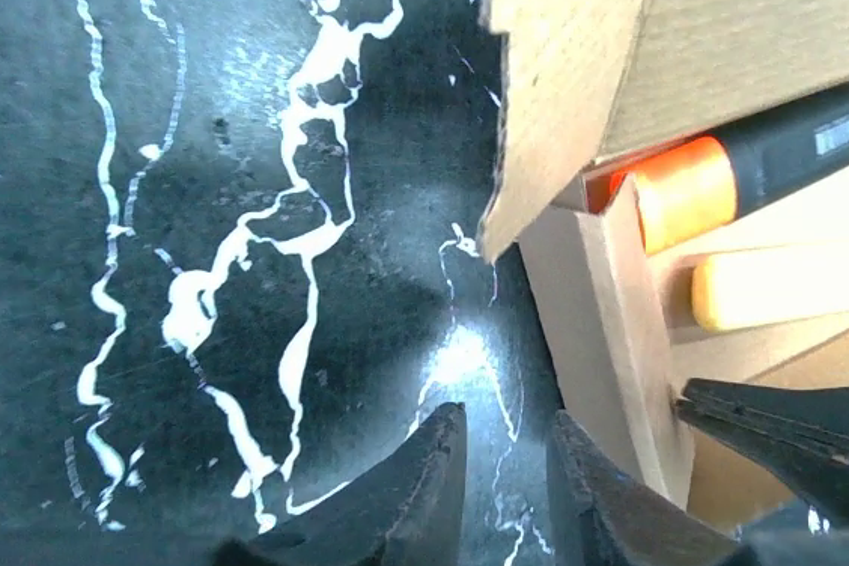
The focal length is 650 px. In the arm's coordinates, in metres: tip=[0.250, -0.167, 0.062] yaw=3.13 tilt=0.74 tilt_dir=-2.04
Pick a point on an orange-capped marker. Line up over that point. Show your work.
Orange-capped marker: at (768, 146)
Going straight down, the gripper lands at: (446, 373)
Gap right in the picture ≈ 0.092 m
Gap up in the picture ≈ 0.066 m
Picture right, in the arm's axes = (cos(yaw), sin(yaw)) = (cos(3.13), sin(3.13)) = (-1.000, 0.012)
Picture up, in the arm's axes = (-sin(yaw), cos(yaw)) = (-0.012, -1.000)
Move = gap right × picture right + gap up × picture up = 0.092 × (-1.000, 0.012) + 0.066 × (-0.012, -1.000) = (-0.093, -0.065) m
Target = tip + move = (0.250, -0.167) + (-0.093, -0.065) = (0.157, -0.232) m
Length of the move = √((-0.093)² + (-0.065)²) = 0.113 m
Lined up before the move (within 0.02 m)? 0.113 ≥ 0.02, so no
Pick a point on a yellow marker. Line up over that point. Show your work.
Yellow marker: at (824, 276)
Going straight down, the gripper lands at: (446, 373)
Gap right in the picture ≈ 0.122 m
Gap up in the picture ≈ 0.026 m
Picture right, in the arm's axes = (cos(yaw), sin(yaw)) = (cos(3.13), sin(3.13)) = (-1.000, 0.012)
Picture up, in the arm's axes = (-sin(yaw), cos(yaw)) = (-0.012, -1.000)
Move = gap right × picture right + gap up × picture up = 0.122 × (-1.000, 0.012) + 0.026 × (-0.012, -1.000) = (-0.122, -0.025) m
Target = tip + move = (0.250, -0.167) + (-0.122, -0.025) = (0.128, -0.192) m
Length of the move = √((-0.122)² + (-0.025)²) = 0.125 m
Lined up before the move (within 0.02 m)? 0.125 ≥ 0.02, so no
